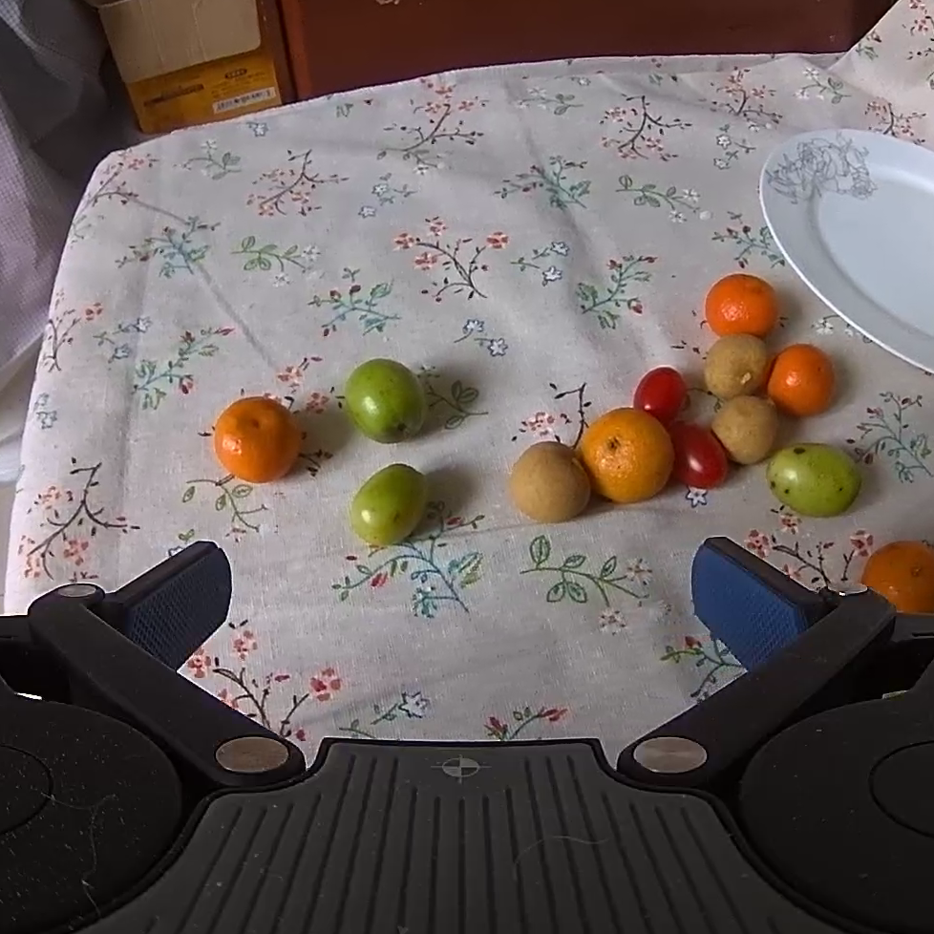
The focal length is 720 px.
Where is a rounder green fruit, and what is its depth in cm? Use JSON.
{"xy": [384, 393], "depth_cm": 26.4}
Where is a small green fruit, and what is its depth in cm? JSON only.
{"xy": [390, 501], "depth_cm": 24.2}
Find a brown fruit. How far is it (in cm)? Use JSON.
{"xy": [745, 424], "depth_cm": 25.3}
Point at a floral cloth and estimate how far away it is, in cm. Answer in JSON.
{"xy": [527, 234], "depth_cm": 34.6}
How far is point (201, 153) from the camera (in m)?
0.40
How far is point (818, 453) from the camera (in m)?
0.24
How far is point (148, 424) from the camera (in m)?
0.29
